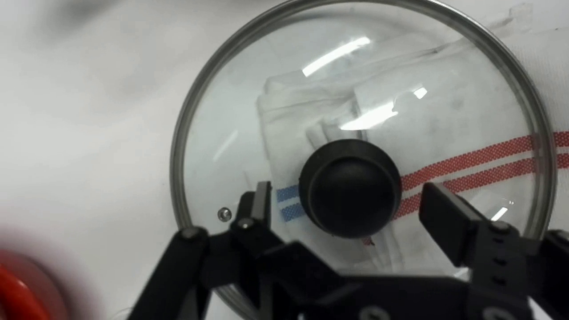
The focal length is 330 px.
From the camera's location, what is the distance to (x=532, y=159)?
7.94 inches

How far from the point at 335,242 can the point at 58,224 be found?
8.56 inches

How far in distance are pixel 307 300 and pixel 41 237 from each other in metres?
0.269

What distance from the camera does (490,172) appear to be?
0.671 feet

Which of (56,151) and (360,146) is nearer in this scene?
(360,146)

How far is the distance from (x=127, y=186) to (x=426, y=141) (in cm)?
21.9

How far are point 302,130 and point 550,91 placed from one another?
14.8cm

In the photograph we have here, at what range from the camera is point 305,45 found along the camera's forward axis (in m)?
0.235

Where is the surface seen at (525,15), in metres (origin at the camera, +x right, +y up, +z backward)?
(0.163, 0.099, -0.222)

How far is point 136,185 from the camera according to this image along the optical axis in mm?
256

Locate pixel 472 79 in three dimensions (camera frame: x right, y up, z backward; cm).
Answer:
(11.0, 4.8, -19.3)

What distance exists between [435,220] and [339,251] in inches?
3.52

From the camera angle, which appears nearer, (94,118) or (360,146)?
(360,146)

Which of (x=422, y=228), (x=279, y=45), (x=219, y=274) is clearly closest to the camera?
(x=219, y=274)

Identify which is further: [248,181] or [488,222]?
[248,181]

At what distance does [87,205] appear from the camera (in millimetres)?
258

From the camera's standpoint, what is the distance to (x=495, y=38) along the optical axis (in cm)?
18.3

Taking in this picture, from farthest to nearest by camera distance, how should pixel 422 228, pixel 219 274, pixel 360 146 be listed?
pixel 422 228
pixel 360 146
pixel 219 274

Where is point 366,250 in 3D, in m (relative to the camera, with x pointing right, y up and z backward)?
(0.055, -0.061, -0.221)

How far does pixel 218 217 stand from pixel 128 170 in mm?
80

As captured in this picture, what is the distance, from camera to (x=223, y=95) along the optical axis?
0.802ft

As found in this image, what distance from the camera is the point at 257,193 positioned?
146 millimetres

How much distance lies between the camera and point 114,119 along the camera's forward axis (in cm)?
25.1
